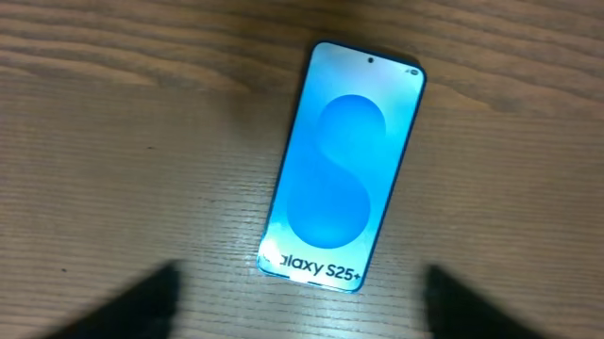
Query: In which direction and by how much should the end effector translate sideways to align with the phone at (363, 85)?
Result: right 3.7 centimetres
Query: Does the TCP fall short of the phone after 20 centimetres along its heading? Reply YES or NO.
Result: NO
